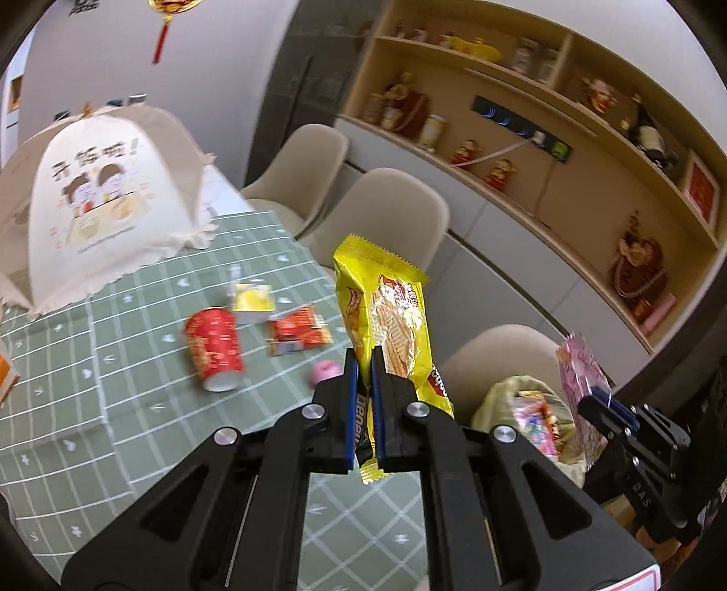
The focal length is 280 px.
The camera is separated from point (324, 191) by 117.8 cm.
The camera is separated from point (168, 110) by 115.5 cm.
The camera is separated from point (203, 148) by 153.8 cm.
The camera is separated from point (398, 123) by 120.3 cm.
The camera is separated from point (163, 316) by 33.1 cm.
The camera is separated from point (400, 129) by 123.9 cm.
